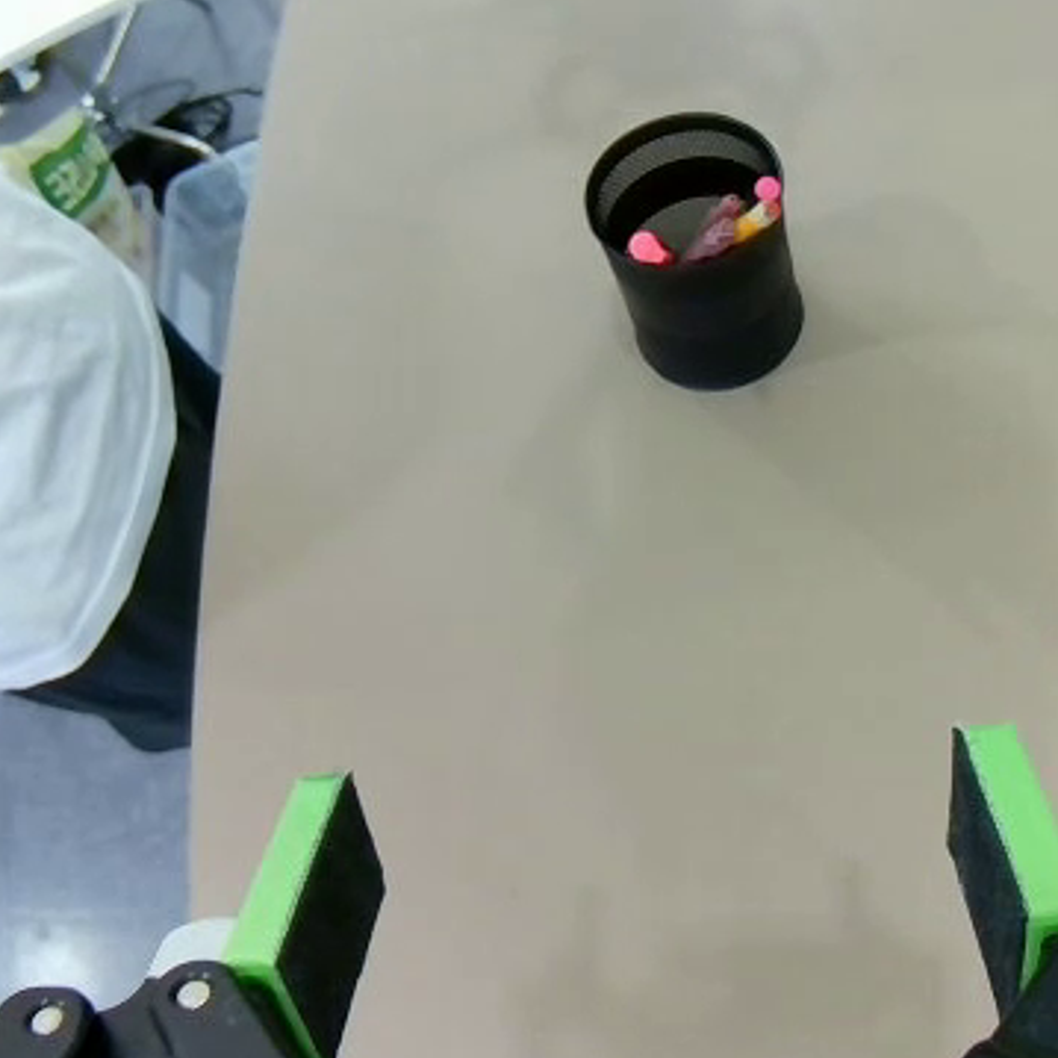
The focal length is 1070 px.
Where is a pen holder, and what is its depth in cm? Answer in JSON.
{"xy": [699, 296], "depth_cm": 42.7}
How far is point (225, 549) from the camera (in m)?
0.521
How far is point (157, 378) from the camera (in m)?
0.687
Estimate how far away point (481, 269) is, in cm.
55.7
